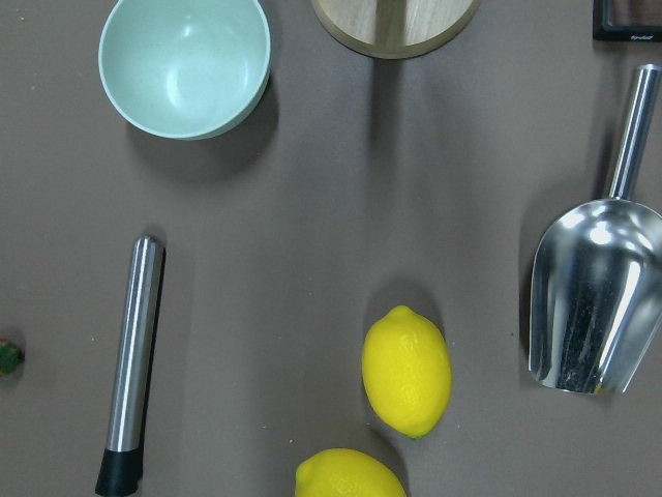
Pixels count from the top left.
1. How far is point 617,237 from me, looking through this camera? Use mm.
334 mm or so.
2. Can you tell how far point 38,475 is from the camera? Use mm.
407 mm.
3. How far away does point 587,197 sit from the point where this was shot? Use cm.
37.7 cm from the camera.
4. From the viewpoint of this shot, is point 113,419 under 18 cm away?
No.
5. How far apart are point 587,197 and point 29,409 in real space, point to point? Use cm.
Somewhere around 49.8 cm.
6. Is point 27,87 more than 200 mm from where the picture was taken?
Yes.
